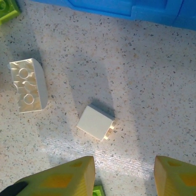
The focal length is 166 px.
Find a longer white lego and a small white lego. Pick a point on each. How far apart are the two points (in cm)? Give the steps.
Longer white lego: at (28, 85), depth ~ 20.3 cm
Small white lego: at (96, 122), depth ~ 20.5 cm
Offset across the image ~ 9.5 cm
Depth offset = 20.5 - 20.3 = 0.2 cm
Distance = sqrt(offset across the image**2 + depth offset**2) = sqrt(9.5**2 + 0.2**2) = 9.5 cm
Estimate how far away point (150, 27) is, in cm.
20.0
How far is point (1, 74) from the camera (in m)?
0.228
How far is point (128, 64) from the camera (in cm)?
20.8
